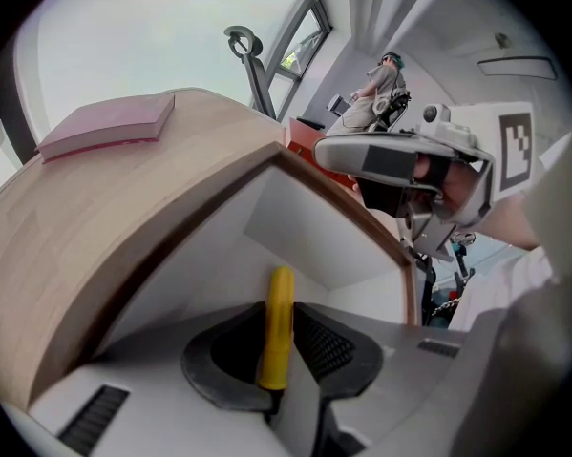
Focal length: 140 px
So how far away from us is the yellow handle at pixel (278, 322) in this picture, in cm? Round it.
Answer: That's 9 cm.
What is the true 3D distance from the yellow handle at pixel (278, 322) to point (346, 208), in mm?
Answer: It's about 92 mm.
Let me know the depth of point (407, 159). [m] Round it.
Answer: The camera is 0.08 m from point (407, 159).
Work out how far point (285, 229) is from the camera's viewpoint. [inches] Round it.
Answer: Roughly 4 in.
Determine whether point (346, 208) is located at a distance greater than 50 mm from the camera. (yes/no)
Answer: Yes
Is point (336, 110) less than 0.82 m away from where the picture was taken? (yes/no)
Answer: No
